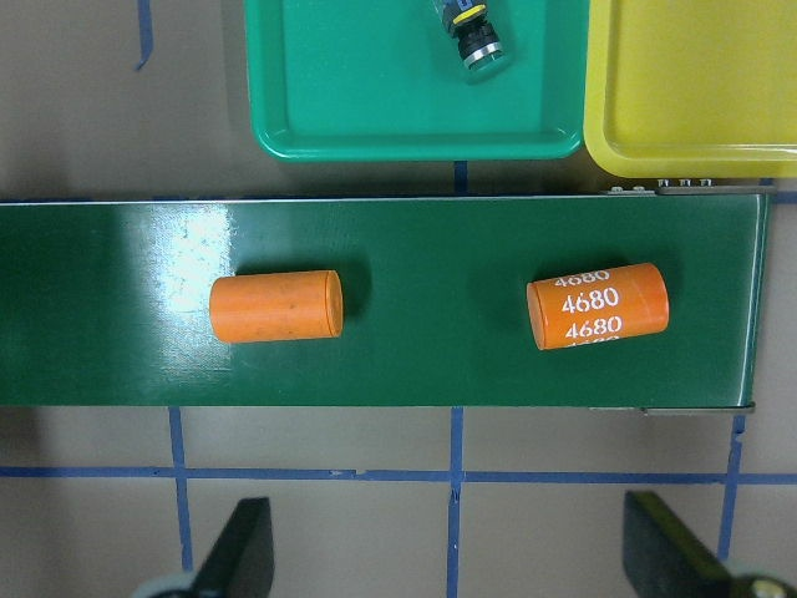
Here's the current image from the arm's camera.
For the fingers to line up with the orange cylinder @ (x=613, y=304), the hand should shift 125 mm to the right.
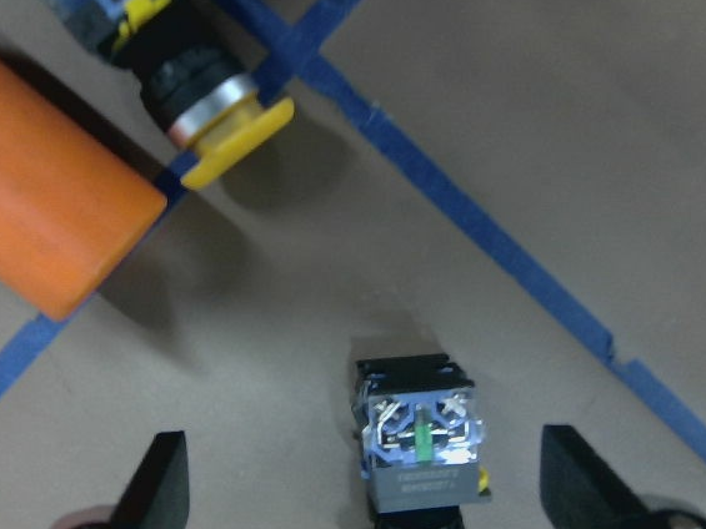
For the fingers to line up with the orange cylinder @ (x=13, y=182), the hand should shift 85 mm to the left.
